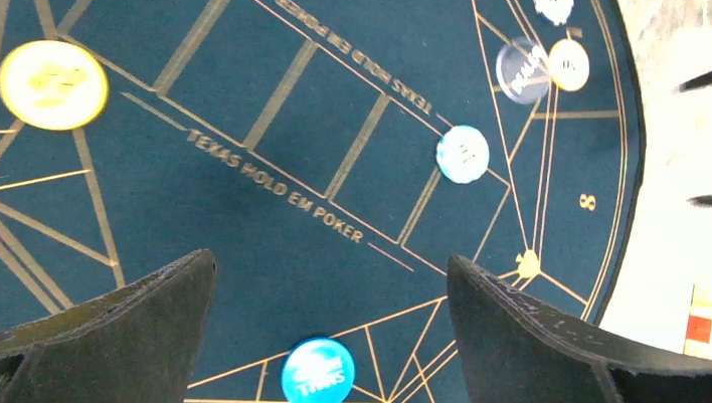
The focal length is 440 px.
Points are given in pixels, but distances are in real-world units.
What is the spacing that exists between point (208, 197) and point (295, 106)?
0.084m

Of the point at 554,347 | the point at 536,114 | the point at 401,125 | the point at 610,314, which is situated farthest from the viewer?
the point at 610,314

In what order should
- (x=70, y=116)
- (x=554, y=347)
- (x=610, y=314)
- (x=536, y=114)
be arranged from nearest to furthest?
(x=554, y=347), (x=70, y=116), (x=536, y=114), (x=610, y=314)

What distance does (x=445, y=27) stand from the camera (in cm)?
33.3

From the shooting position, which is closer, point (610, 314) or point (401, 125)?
point (401, 125)

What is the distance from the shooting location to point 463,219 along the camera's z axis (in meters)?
0.333

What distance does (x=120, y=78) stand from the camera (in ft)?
0.851

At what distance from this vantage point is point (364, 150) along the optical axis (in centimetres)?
30.9

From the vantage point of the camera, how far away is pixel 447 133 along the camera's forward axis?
1.083 feet

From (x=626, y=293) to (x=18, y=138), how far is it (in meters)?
0.475

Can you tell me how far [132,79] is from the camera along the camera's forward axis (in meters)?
0.262

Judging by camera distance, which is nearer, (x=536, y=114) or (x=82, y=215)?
(x=82, y=215)

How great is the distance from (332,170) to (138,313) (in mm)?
214

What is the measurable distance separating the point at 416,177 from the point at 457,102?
0.068 m

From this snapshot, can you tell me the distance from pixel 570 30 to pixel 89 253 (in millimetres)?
401

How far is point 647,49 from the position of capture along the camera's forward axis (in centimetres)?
40.7

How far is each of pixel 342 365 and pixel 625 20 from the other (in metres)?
0.389

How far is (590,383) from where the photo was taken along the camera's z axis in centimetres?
6.2

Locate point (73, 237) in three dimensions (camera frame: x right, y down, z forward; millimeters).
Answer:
(-165, 21, 249)

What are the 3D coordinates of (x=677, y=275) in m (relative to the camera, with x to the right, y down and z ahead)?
(0.304, 0.071, 0.411)

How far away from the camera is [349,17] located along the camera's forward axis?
309 millimetres

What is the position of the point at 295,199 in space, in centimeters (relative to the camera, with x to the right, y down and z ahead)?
(-4.1, -0.1, 29.2)

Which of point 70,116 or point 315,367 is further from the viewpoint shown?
point 315,367
